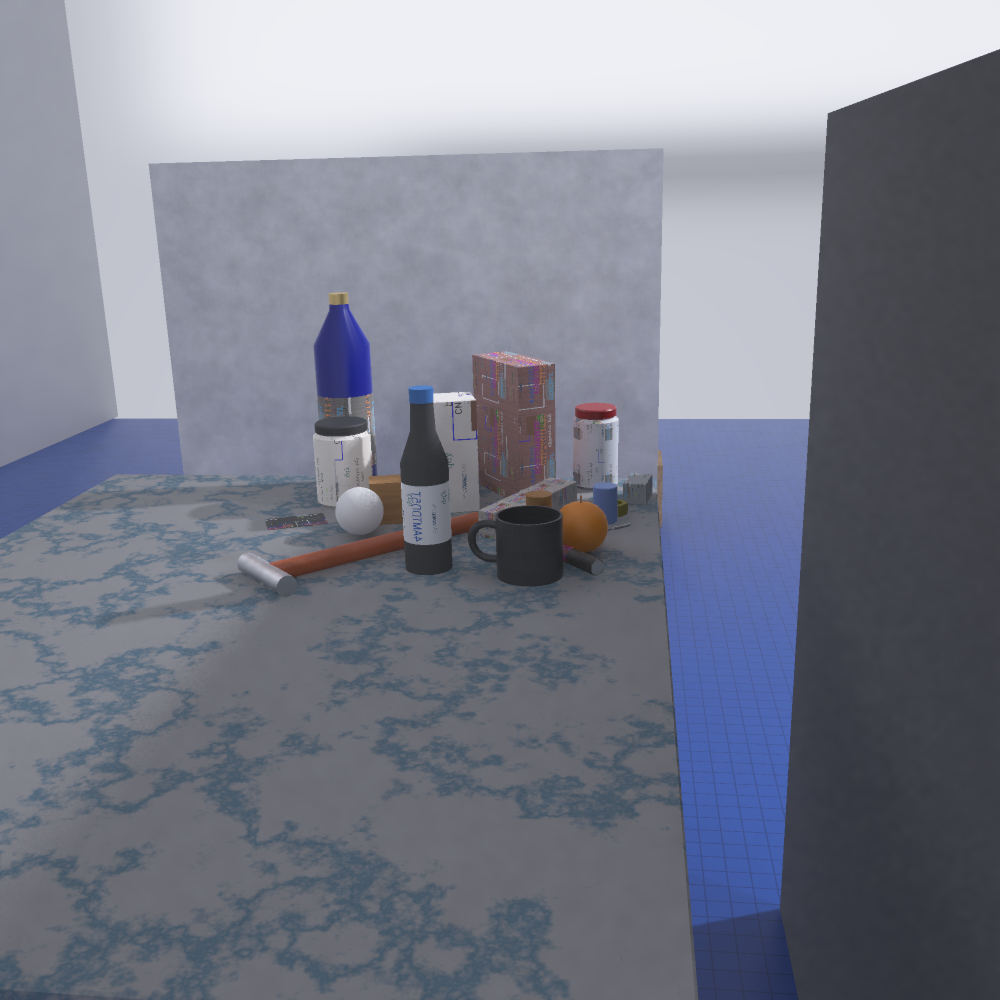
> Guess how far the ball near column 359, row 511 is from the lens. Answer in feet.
4.7ft
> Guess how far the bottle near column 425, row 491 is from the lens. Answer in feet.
4.2ft
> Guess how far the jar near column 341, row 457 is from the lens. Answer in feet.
5.1ft
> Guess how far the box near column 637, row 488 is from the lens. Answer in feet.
5.2ft
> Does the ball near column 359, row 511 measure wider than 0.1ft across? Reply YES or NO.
YES
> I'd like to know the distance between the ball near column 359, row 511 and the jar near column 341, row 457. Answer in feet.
0.5ft
